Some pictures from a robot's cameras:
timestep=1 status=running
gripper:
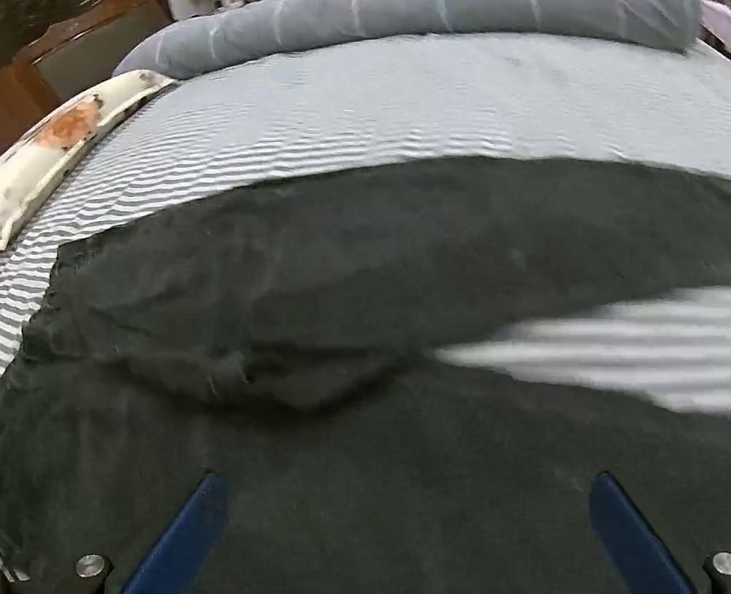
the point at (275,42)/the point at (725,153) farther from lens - the point at (275,42)
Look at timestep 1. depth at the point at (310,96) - 0.626 m
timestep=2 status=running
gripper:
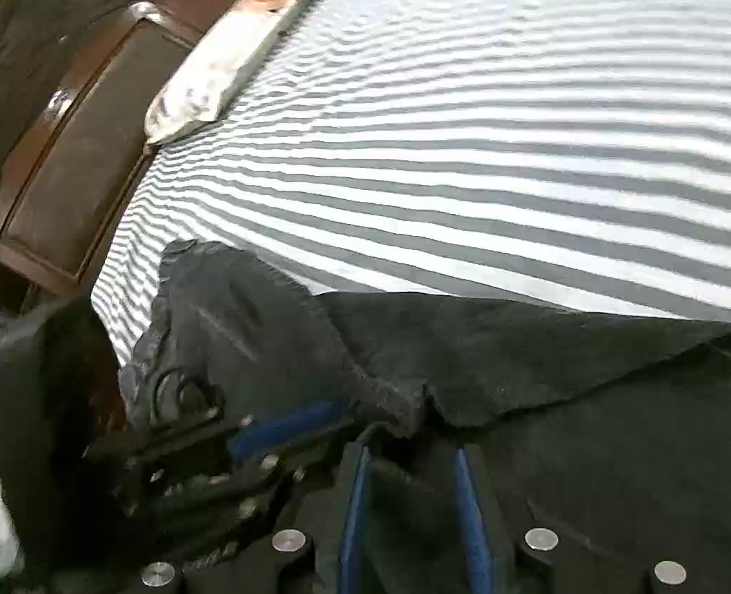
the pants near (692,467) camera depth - 0.096 m
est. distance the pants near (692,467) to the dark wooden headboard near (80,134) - 1.215 m
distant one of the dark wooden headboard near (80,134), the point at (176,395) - the dark wooden headboard near (80,134)
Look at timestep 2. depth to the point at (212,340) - 0.274 m
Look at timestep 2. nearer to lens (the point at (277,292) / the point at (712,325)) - the point at (712,325)
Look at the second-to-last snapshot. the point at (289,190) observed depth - 0.419 m
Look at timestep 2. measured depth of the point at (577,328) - 0.139 m
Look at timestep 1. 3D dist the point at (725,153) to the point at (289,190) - 0.524 m
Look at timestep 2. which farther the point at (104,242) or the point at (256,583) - the point at (104,242)
